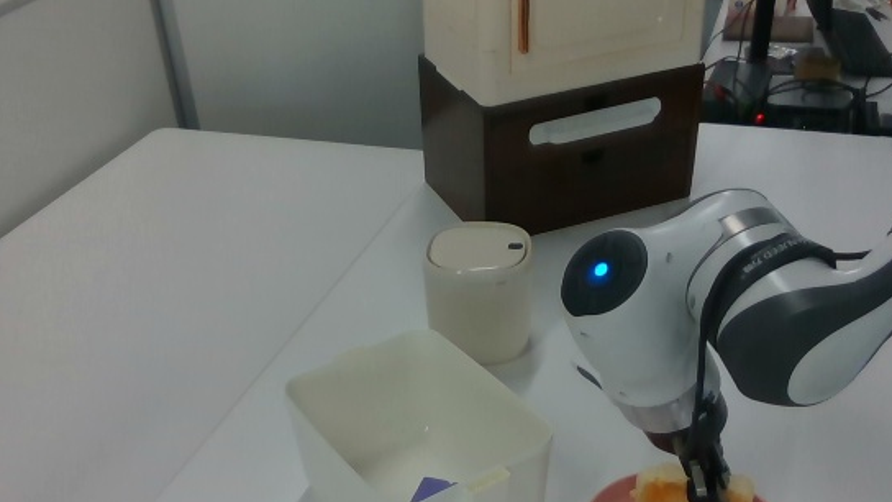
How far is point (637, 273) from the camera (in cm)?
69.6
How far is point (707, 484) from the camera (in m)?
0.892
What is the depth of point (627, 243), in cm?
71.0
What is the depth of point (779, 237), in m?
0.704
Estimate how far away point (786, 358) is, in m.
0.661
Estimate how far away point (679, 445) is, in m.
0.852
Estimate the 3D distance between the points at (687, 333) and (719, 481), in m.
0.217
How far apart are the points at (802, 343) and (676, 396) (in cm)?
14.0
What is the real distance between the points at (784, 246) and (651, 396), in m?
0.152
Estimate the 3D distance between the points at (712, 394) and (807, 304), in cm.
16.5
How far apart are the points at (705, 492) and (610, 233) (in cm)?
28.2
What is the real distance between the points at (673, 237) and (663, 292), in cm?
4.2
